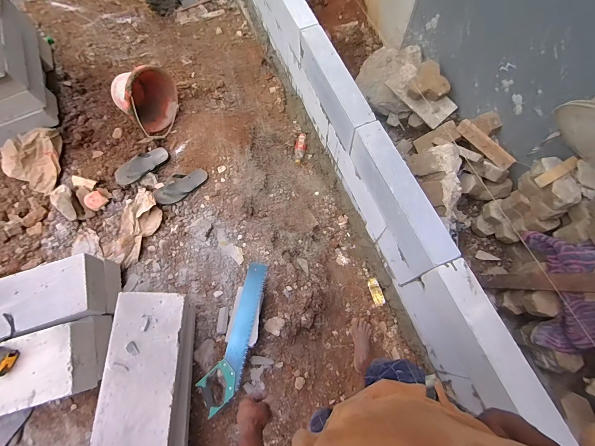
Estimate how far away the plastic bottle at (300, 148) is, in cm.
175.0
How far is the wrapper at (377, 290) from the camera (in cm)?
147.3
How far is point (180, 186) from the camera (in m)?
1.357
